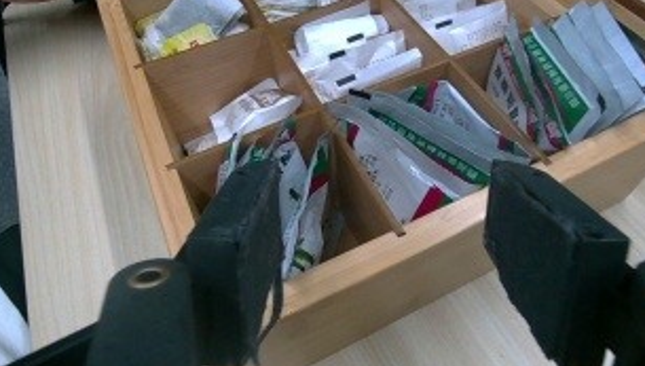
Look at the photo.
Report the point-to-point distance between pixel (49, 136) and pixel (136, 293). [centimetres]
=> About 29.1 centimetres.
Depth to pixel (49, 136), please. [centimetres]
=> About 31.0 centimetres.
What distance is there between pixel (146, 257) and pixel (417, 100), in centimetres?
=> About 16.6 centimetres.
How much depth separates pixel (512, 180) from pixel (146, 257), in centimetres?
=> About 16.5 centimetres.
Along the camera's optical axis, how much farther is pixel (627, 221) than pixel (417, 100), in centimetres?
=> About 3.3 centimetres.
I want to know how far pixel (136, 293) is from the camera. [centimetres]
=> About 6.7 centimetres.
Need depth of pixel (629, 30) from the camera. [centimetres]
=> About 21.8 centimetres.
